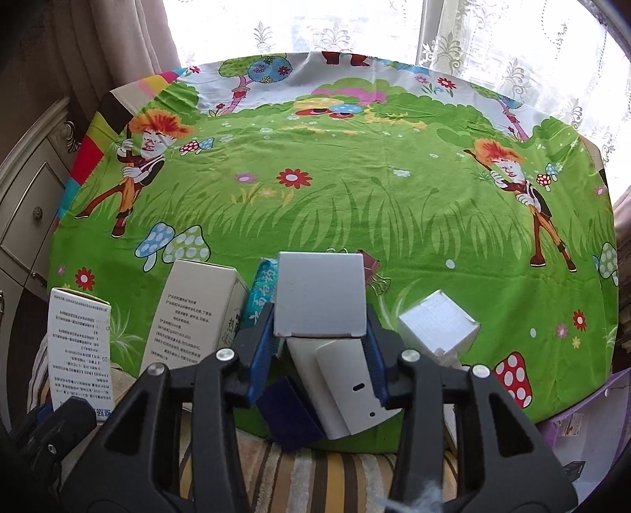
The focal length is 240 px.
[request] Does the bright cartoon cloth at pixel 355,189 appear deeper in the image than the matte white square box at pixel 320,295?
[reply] yes
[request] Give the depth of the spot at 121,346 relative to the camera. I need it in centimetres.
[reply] 16.0 centimetres
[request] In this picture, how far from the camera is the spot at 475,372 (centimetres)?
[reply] 6.3 centimetres
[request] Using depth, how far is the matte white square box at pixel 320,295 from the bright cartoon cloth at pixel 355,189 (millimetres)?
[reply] 178 millimetres
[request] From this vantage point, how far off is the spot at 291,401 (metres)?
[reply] 0.127 metres
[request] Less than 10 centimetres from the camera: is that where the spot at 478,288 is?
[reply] no
